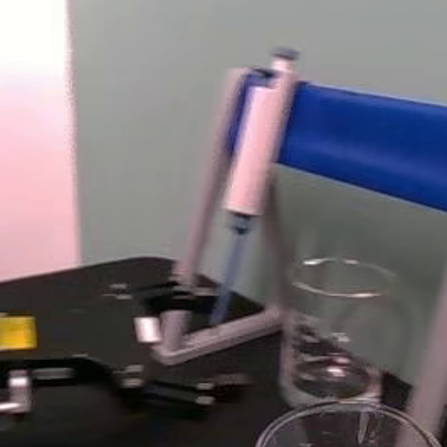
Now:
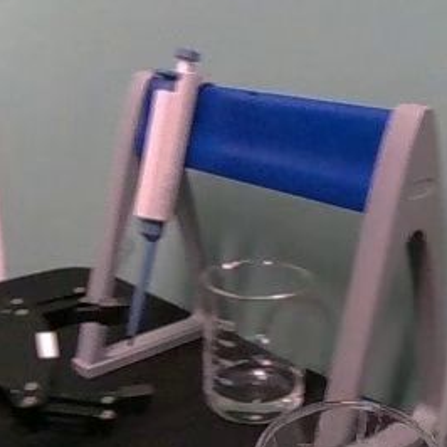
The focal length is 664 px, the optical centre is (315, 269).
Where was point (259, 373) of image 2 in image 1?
[335, 371]
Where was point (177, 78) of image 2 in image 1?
[275, 75]
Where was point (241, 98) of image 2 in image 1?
[338, 97]
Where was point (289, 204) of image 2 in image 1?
[373, 204]
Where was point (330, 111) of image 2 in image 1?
[430, 113]
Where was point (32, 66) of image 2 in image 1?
[119, 60]
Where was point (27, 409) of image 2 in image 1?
[130, 390]
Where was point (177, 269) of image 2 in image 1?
[256, 264]
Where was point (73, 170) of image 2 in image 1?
[153, 163]
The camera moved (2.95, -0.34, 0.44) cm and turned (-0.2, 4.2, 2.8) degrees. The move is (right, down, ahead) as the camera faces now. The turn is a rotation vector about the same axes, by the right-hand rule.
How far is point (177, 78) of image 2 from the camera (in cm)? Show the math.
In image 1: (275, 75)
Lens distortion: small
Corrected for the turn = (275, 75) rotated by (0.2, -4.2, -2.8) degrees = (216, 74)
Parallax in x = 216 - 177 = 39 px
Pixels from centre = 216 - 315 = -99 px
Depth = (focal length * move right - pixels from centre * move ahead) / parallax = (664 * 2.95 - (-99) * 0.44) / 39 = (1958.8 - (-43.56)) / 39 = 2002.36 / 39 = 51.3 cm
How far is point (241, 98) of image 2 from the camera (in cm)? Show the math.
In image 1: (338, 97)
Lens distortion: small
Corrected for the turn = (338, 97) rotated by (0.2, -4.2, -2.8) degrees = (281, 95)
Parallax in x = 281 - 241 = 40 px
Pixels from centre = 281 - 315 = -34 px
Depth = (focal length * move right - pixels from centre * move ahead) / parallax = (664 * 2.95 - (-34) * 0.44) / 40 = (1958.8 - (-14.96)) / 40 = 1973.76 / 40 = 49.3 cm
